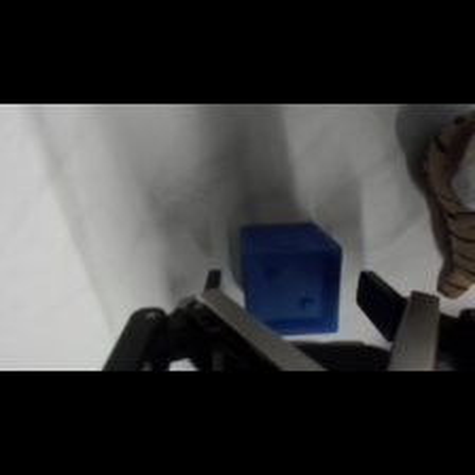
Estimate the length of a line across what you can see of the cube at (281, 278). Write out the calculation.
Physical span ~ 5.8 cm
Endpoints: (240, 278), (340, 278)
Apparent span = 340 - 240 = 100 px
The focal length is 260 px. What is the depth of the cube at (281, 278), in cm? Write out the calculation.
Distance = focal length * physical span / apparent span = 260 * 5.8 / 100 = 15.1 cm
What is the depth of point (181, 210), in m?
0.18
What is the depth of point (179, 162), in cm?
17.5
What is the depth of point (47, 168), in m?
0.17
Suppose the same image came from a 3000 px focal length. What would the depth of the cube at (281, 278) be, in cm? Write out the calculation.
Distance = focal length * physical span / apparent span = 3000 * 5.8 / 100 = 174.0 cm
